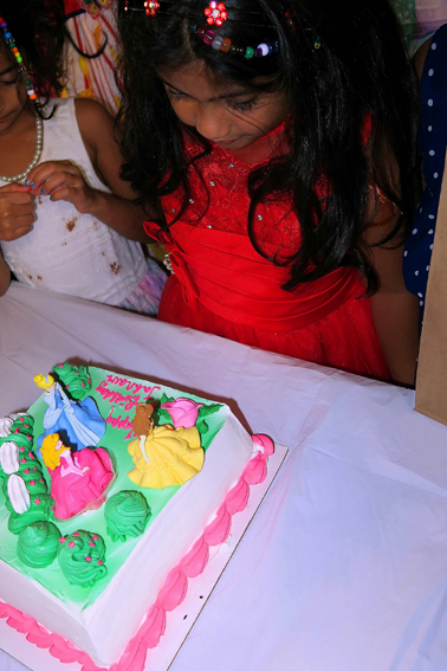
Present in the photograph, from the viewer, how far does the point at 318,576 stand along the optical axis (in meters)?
0.65

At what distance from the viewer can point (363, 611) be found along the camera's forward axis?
0.62 m

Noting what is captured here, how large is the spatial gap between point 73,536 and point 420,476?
0.42 meters

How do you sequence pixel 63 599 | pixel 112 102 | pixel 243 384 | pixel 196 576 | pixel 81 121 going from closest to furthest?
1. pixel 63 599
2. pixel 196 576
3. pixel 243 384
4. pixel 81 121
5. pixel 112 102

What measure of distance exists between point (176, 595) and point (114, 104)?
131 cm

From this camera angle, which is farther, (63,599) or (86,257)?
(86,257)

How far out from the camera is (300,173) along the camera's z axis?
773 mm

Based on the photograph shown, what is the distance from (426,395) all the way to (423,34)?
83 cm

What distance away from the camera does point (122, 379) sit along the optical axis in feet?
2.59

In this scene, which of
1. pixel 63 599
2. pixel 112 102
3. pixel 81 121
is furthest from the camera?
pixel 112 102

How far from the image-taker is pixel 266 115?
2.38ft

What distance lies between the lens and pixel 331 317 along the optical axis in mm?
1076

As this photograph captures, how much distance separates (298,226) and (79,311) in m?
0.46

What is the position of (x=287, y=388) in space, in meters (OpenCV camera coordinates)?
(0.10, 0.08, 0.87)

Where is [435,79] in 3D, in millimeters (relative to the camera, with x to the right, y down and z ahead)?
(295, -356, 785)

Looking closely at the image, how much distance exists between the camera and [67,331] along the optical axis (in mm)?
1059

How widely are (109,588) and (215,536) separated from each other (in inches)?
6.4

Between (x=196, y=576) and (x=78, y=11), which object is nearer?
(x=196, y=576)

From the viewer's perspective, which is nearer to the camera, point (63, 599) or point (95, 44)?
point (63, 599)

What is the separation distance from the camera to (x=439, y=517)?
0.68 m

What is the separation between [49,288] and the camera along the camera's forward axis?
4.15 ft

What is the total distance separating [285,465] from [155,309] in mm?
717

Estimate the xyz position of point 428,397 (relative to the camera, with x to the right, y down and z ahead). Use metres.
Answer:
(0.26, 0.08, 0.74)
